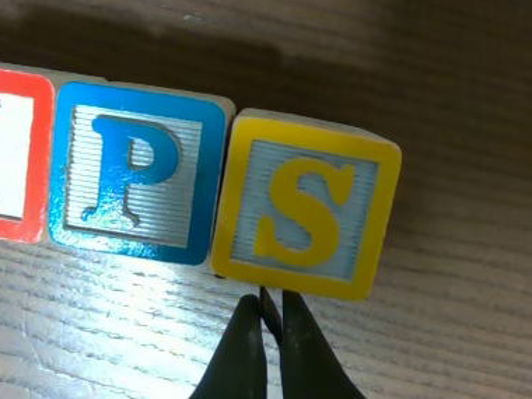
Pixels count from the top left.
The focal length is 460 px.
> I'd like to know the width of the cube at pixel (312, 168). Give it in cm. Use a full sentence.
The width of the cube at pixel (312, 168) is 2.9 centimeters.
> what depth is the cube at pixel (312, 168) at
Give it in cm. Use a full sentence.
The depth of the cube at pixel (312, 168) is 7.8 centimeters.
